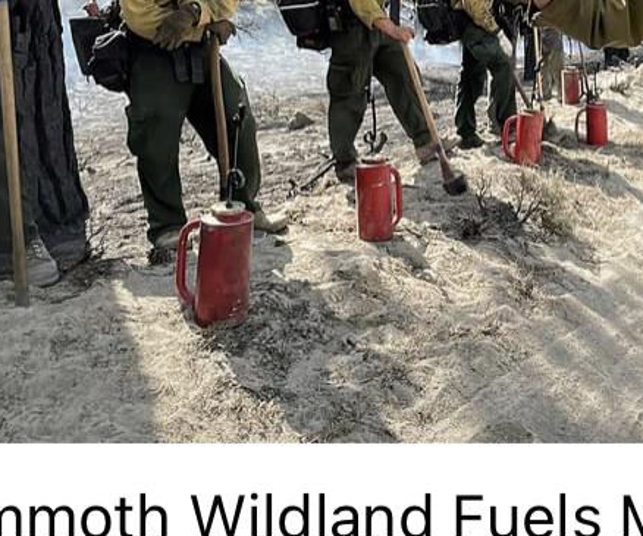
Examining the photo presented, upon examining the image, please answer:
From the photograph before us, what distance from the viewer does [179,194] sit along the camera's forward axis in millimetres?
5423

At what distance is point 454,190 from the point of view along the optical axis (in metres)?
6.30

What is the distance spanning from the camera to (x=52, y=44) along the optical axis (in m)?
5.30

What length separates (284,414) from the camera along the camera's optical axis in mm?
3560

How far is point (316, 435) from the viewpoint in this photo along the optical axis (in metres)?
3.45

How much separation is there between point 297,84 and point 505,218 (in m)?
12.3

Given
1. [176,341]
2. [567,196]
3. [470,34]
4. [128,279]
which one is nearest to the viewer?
[176,341]

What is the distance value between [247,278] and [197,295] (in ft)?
0.84

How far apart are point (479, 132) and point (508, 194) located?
9.93ft

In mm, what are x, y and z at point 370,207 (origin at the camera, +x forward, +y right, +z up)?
(5185, 326, 397)

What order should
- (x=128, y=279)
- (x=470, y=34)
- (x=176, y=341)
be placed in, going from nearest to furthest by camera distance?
(x=176, y=341) → (x=128, y=279) → (x=470, y=34)

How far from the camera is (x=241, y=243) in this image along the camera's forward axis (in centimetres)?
404

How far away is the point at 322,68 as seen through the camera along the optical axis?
20066 millimetres

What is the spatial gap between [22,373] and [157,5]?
2.49 meters

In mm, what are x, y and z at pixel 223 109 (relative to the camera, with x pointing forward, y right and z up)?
(5279, -643, 1057)

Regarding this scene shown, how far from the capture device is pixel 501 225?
5.52 m

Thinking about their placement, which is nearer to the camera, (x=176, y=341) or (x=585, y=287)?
(x=176, y=341)

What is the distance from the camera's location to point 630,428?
11.7 feet

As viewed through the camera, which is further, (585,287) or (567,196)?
(567,196)

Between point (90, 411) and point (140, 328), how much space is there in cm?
66

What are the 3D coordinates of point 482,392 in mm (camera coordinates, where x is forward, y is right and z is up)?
(3782, 761, -577)

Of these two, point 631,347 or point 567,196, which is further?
point 567,196

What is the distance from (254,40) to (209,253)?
20.8 metres
